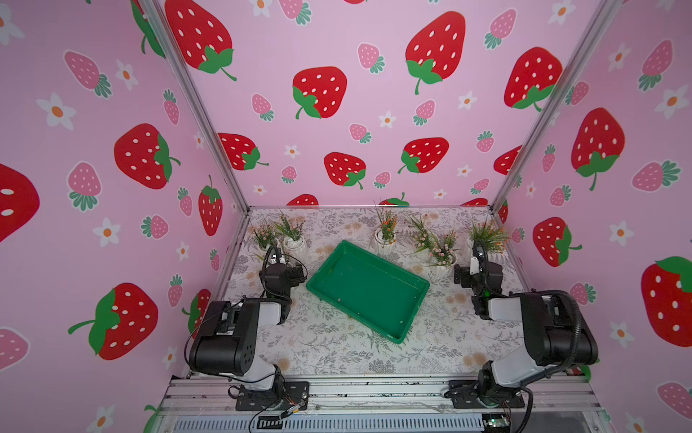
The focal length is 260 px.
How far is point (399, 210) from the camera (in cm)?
123.3
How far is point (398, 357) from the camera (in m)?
0.824
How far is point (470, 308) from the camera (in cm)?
92.7
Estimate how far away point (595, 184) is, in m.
0.744
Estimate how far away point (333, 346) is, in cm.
84.7
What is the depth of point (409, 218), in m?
1.041
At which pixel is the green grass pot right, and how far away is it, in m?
(490, 236), 0.962 m
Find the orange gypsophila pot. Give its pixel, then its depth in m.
(385, 237), 1.043 m
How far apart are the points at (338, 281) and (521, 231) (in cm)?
78.0
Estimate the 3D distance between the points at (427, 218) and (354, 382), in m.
0.736
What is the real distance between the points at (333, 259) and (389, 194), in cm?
42.4
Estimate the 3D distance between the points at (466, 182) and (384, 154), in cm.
40.4
